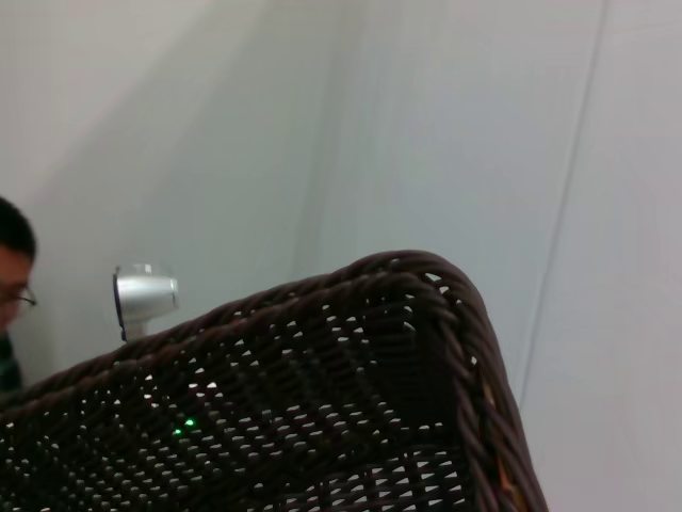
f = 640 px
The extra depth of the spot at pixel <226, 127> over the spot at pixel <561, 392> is 69.9 cm.
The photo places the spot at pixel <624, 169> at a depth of 59.6 cm.
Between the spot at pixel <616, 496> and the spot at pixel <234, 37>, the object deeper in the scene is the spot at pixel <234, 37>.
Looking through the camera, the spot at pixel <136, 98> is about 124.4 cm away.
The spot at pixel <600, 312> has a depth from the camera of 58.5 cm.
